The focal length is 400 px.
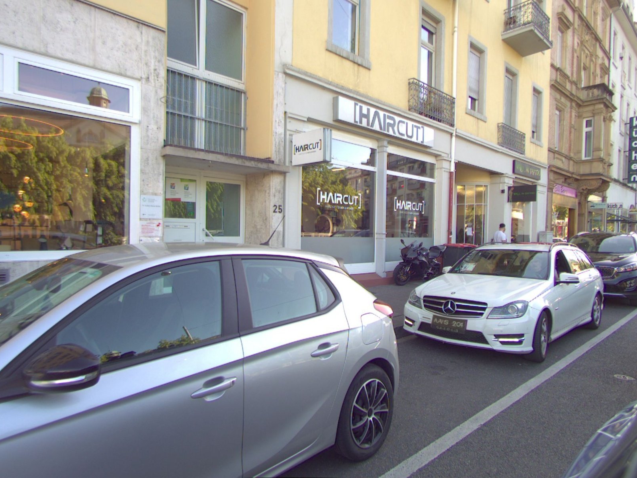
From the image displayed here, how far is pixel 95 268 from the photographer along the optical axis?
1.83m

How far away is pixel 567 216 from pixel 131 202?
23314 millimetres

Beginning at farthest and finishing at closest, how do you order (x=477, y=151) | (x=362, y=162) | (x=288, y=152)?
1. (x=477, y=151)
2. (x=362, y=162)
3. (x=288, y=152)

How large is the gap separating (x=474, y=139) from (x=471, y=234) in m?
5.50

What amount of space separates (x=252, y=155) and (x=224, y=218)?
2.29 meters

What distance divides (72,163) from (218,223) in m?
3.93

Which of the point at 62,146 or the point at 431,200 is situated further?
the point at 431,200

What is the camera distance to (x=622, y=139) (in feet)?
96.5

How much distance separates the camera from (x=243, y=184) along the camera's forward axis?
27.0ft

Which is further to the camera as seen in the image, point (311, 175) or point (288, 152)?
point (311, 175)

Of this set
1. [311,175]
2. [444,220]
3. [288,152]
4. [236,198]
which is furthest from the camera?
[311,175]

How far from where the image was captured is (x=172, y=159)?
6.75 meters

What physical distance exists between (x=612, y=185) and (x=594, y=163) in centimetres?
722

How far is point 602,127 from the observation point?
21.5 m

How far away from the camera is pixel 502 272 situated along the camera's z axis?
238 inches

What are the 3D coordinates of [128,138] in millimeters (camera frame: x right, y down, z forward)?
(-2946, -1500, 5917)

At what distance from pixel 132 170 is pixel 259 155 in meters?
2.69

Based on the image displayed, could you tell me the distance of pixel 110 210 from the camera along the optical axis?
280 inches

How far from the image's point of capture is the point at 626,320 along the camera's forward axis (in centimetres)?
754

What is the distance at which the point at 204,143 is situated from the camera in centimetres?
754

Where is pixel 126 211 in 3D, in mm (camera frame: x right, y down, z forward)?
(-3017, -418, 6006)

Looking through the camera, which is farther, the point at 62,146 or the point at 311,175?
the point at 311,175

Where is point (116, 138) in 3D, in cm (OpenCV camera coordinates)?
(-366, -175, 688)
